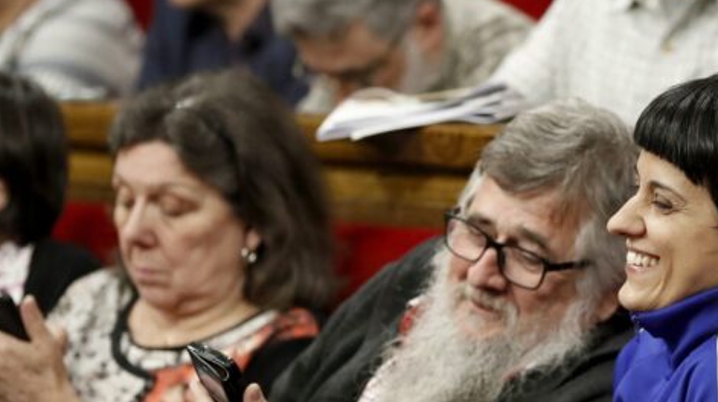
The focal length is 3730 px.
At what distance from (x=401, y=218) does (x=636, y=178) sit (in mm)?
1267

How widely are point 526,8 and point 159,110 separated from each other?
2.00 m

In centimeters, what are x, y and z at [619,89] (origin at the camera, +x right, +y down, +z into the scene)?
(42, -18, 597)

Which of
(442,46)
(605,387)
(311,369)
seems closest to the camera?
(605,387)

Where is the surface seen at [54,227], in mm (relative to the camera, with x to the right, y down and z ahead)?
(-508, 44, 6211)

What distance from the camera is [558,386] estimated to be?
14.0 feet

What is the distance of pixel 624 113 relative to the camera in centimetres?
588

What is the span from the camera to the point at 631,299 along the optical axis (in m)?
3.64

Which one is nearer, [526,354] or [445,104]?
[526,354]

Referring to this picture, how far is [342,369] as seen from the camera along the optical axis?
4775 mm

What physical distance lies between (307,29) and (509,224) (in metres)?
2.35

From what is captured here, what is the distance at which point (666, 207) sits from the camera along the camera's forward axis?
3.59m

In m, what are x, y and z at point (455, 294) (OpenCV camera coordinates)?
(0.12, 0.11, 4.49)

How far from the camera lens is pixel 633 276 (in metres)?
3.66

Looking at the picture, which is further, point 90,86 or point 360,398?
point 90,86

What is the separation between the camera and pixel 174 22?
308 inches

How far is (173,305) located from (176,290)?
2.1 inches

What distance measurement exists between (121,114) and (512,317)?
1263 mm

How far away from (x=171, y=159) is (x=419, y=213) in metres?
0.44

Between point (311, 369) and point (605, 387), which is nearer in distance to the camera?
point (605, 387)

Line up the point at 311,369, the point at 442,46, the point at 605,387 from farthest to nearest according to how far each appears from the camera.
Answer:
the point at 442,46
the point at 311,369
the point at 605,387

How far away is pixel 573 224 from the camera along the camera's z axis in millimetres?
4391

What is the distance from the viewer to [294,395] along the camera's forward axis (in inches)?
194
